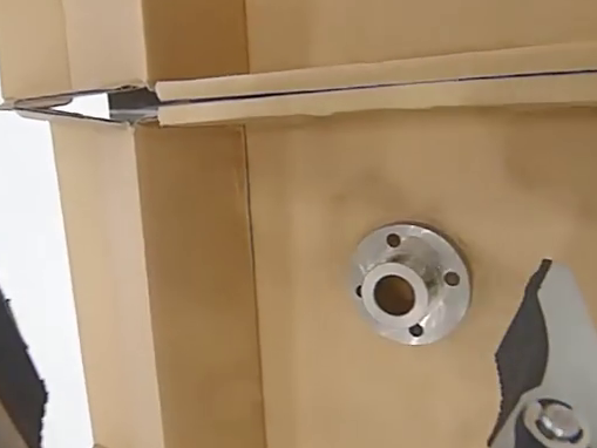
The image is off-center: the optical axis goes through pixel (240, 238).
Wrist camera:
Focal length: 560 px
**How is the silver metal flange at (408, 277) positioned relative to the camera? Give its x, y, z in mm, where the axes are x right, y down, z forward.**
65, 16, 234

